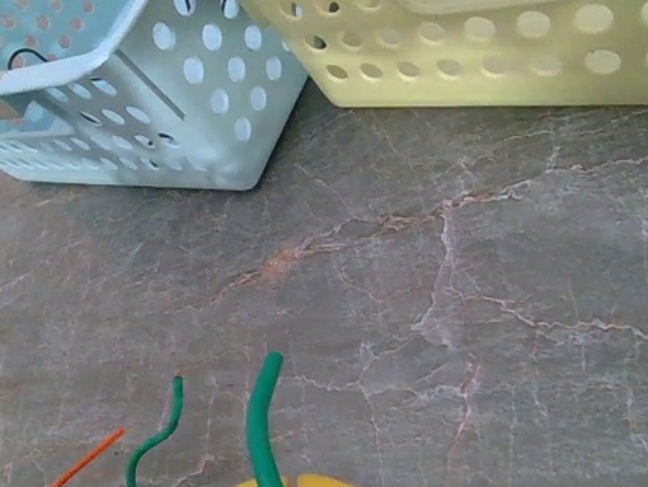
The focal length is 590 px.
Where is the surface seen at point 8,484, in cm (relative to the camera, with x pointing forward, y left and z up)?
(22.4, 12.7, -9.7)

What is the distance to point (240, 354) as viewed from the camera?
0.201m

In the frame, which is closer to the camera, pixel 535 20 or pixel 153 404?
pixel 535 20

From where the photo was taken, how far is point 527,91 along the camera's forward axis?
18.6 cm

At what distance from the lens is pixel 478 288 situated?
6.73 inches

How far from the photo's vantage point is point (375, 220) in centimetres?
20.3

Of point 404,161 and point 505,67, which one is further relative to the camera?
point 404,161

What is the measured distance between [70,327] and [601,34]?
8.94 inches

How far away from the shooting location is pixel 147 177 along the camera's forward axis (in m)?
0.260

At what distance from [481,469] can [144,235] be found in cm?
17.8

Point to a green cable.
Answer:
(265, 422)

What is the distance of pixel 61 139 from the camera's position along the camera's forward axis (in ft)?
0.807

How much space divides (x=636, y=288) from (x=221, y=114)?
0.468 ft

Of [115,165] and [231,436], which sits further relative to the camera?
[115,165]

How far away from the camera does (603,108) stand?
182 millimetres

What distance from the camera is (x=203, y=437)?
7.49 inches

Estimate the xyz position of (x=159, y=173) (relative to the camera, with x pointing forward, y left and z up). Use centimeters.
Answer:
(24.8, 7.0, 2.9)

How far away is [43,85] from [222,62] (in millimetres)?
60
